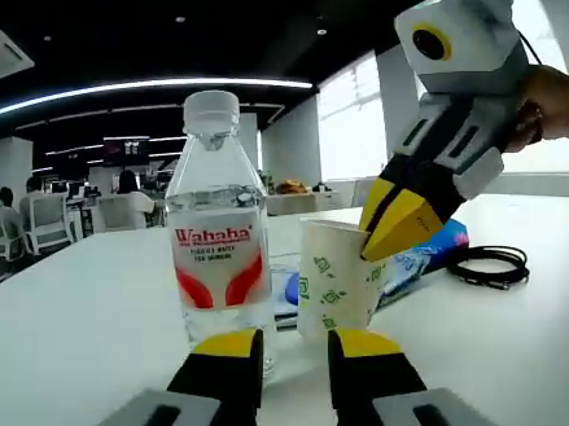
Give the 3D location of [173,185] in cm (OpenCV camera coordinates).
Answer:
(-5.6, -1.3, 13.1)

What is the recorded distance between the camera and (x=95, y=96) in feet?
12.229

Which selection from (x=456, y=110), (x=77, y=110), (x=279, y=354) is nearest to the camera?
(x=456, y=110)

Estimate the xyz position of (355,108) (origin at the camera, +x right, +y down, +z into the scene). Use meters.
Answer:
(1.060, -1.578, 3.829)

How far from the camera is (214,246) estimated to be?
0.128 meters

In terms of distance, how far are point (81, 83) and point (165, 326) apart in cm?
496.8

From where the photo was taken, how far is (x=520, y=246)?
346 mm

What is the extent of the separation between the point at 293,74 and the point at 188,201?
16.874 feet

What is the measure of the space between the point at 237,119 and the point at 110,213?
3.159 metres

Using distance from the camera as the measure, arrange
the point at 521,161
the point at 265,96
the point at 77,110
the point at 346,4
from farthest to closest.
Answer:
the point at 265,96
the point at 77,110
the point at 346,4
the point at 521,161

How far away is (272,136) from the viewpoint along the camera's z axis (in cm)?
609.7

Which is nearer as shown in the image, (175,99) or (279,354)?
(279,354)

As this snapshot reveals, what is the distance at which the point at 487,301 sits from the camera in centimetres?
21.2

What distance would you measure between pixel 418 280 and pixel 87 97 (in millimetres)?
5487

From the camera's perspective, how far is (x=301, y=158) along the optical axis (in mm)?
5365

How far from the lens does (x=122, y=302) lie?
0.279 metres

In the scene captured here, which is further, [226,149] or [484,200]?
[484,200]

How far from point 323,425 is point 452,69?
0.231 m

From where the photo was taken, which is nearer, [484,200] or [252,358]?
[252,358]

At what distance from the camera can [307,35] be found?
3362 mm

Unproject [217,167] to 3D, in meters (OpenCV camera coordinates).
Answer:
(-0.033, -0.022, 0.132)

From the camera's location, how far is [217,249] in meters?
0.129

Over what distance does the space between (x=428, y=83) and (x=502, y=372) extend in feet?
0.714
